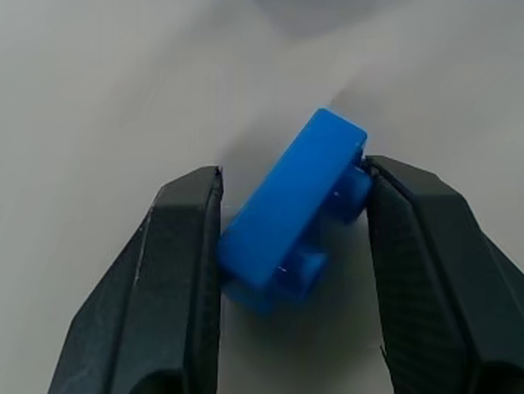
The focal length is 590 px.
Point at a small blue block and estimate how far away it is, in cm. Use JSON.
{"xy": [290, 211], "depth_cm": 8.9}
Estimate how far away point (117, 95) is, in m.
0.12
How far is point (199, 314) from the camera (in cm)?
6.5
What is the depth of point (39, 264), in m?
0.11
